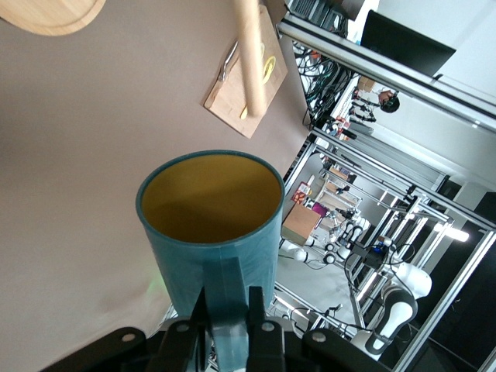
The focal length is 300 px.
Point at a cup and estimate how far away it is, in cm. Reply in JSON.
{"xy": [209, 205], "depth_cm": 21.8}
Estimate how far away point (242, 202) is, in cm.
21.6
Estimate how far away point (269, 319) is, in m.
0.122
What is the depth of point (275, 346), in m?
0.101
